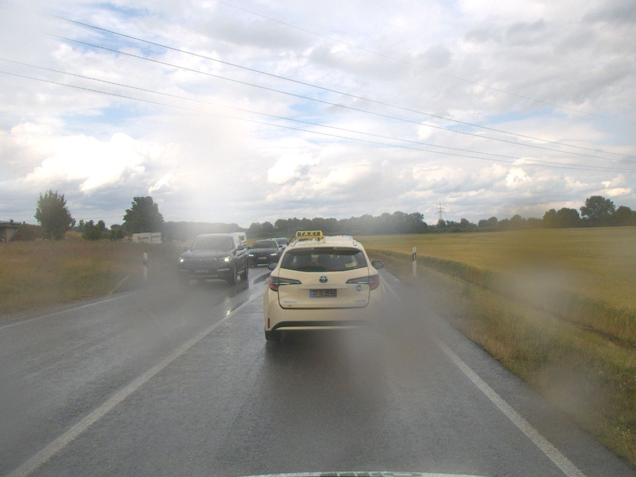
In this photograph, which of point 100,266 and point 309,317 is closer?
point 309,317

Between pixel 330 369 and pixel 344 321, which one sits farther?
pixel 344 321

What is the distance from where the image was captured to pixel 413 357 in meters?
8.10

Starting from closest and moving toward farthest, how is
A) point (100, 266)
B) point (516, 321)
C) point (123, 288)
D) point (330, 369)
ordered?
1. point (330, 369)
2. point (516, 321)
3. point (123, 288)
4. point (100, 266)

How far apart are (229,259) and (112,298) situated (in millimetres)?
5550

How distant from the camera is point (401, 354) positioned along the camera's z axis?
8442mm

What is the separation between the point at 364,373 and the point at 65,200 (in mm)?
64130

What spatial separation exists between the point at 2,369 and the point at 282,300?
3.39 m

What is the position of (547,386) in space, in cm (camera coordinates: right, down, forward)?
(232, 142, 641)

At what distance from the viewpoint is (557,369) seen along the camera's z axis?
6679 mm

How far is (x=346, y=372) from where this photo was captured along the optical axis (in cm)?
828

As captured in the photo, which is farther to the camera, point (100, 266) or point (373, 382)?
point (100, 266)

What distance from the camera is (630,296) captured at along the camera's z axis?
53.9 feet

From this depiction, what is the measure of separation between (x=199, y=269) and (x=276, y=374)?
1315 centimetres

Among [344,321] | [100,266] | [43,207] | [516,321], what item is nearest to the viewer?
[344,321]

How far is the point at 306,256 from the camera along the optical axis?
354 inches

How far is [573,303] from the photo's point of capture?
1656 centimetres

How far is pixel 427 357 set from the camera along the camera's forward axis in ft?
26.4

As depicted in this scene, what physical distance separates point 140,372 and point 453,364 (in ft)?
11.9

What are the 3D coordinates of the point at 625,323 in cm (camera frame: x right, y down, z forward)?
(649, 170, 1334)

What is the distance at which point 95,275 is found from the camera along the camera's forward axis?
87.1ft

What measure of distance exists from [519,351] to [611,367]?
1.27 m

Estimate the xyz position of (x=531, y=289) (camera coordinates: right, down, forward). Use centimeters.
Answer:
(675, 155, 2014)
